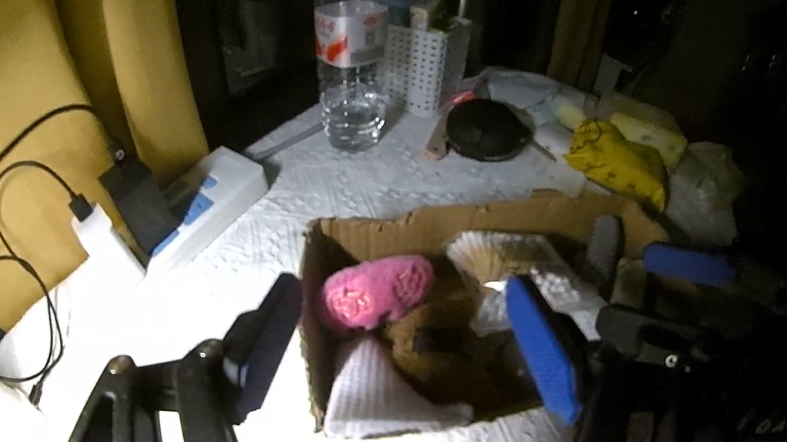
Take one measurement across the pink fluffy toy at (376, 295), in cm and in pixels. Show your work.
Physical size ≈ 3.4 cm
Edge pixels: (365, 262), (383, 316)
Size in pixels = √((383 - 365)² + (316 - 262)²) = 57 px
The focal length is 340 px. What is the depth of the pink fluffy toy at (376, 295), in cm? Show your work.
Distance from the camera = focal length · physical size / size in pixels = 340 · 3.4 / 57 = 20.3 cm
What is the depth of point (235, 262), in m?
0.253
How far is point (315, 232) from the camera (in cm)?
20.1
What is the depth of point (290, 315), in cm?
10.1
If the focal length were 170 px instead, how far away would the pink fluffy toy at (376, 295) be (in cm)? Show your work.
Distance from the camera = focal length · physical size / size in pixels = 170 · 3.4 / 57 = 10.1 cm
